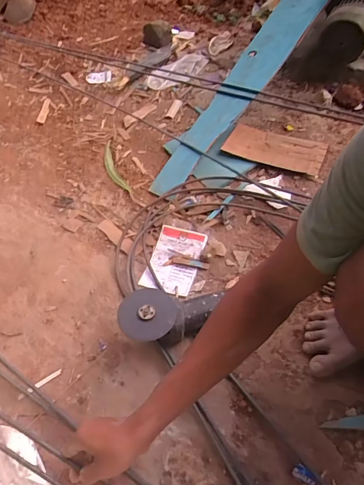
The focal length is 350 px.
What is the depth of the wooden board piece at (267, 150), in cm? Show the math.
Edge pixels: (227, 137), (323, 161)
Actual span ≈ 26.6 cm
Span in pixels = √((323 − 227)² + (161 − 137)²) = 99 px
Distance from the camera = focal length × actual span ÷ span in pixels = 350 × 26.6 ÷ 99 = 94.0 cm
